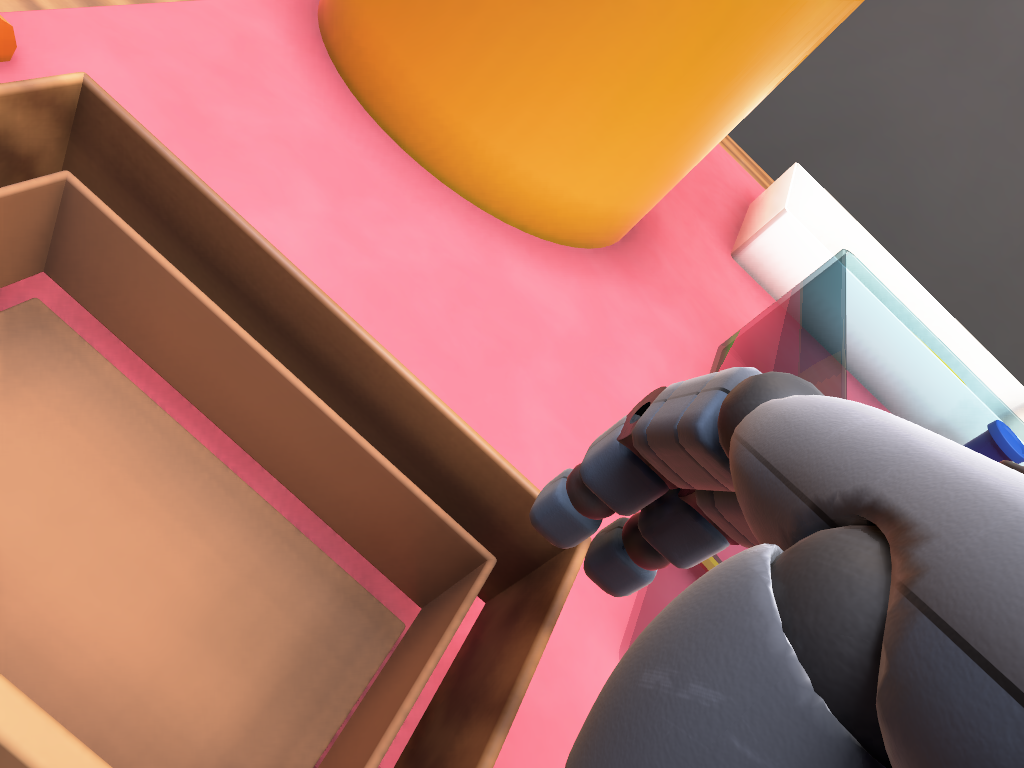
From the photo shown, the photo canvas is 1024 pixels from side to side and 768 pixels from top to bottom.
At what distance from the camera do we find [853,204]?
1.531 meters

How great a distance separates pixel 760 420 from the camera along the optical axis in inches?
3.94

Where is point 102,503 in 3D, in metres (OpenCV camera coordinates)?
(-0.131, 0.038, 0.223)

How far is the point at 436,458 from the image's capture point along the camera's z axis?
23.6cm

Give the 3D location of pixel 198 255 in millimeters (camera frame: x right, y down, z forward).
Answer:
(-104, -43, 233)

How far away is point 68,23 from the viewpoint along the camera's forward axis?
0.345 meters

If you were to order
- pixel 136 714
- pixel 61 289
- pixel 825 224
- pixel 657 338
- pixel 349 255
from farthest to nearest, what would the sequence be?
pixel 825 224 > pixel 657 338 > pixel 349 255 > pixel 61 289 > pixel 136 714

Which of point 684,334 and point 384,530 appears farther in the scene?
point 684,334

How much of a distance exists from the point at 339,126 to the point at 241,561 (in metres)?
0.294

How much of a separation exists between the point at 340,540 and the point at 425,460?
59 millimetres

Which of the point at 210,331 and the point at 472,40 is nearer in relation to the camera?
the point at 210,331

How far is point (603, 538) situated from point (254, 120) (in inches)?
12.79

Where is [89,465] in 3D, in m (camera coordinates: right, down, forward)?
(-0.138, 0.027, 0.228)

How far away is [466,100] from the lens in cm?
42.8

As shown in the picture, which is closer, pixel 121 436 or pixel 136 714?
pixel 136 714

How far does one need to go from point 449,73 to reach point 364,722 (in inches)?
14.29

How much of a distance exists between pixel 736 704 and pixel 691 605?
11 millimetres

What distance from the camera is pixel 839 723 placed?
61 millimetres

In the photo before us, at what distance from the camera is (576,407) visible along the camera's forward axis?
41.0cm

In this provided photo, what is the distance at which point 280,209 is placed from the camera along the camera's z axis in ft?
1.174

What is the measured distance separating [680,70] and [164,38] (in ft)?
0.951

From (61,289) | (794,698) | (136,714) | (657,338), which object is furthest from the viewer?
(657,338)

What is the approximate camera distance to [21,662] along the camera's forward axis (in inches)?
7.41
